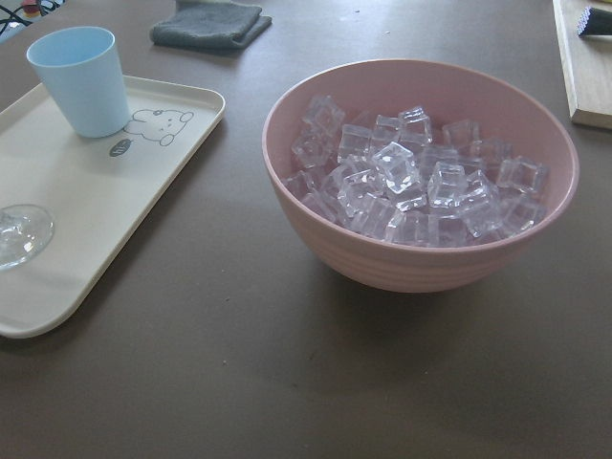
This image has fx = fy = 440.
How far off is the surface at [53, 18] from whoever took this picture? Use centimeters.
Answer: around 59.1 centimeters
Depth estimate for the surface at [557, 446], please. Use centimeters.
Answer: around 25.2 centimeters
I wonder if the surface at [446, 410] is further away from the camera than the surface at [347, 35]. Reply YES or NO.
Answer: NO
